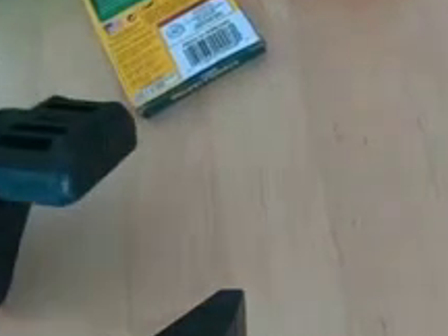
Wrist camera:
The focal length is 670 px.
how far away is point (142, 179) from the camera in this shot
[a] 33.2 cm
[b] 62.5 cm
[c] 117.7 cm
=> a
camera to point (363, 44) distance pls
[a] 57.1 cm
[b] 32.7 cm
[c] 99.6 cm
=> b
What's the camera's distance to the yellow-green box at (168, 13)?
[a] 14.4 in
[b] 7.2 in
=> a
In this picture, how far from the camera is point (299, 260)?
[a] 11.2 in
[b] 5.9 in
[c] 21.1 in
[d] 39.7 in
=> a
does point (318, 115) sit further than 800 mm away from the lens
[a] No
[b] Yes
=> a
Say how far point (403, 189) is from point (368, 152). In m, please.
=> 0.025 m
